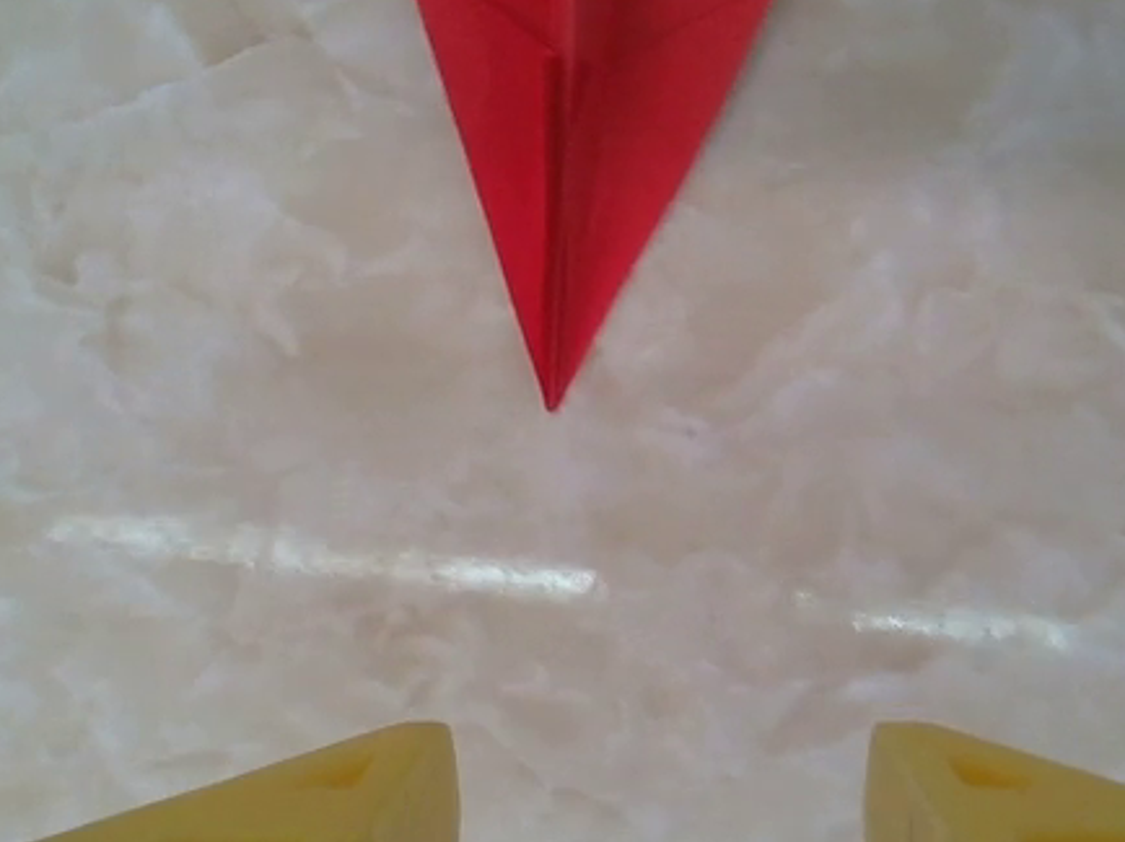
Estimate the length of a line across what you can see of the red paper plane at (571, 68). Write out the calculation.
Actual span ≈ 9.1 cm
Opposite edges: (452, 103), (765, 12)
Span in the image = √((765 - 452)² + (103 - 12)²) = 326 px
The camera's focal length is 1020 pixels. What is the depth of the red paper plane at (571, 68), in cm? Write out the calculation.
Distance = focal length · actual span / span in the image = 1020 · 9.1 / 326 = 28.5 cm
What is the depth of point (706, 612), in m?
0.27
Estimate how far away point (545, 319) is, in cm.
27.8
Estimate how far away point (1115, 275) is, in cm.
27.9
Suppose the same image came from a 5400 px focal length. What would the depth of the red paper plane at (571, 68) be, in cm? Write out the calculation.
Distance = focal length · actual span / span in the image = 5400 · 9.1 / 326 = 150.7 cm
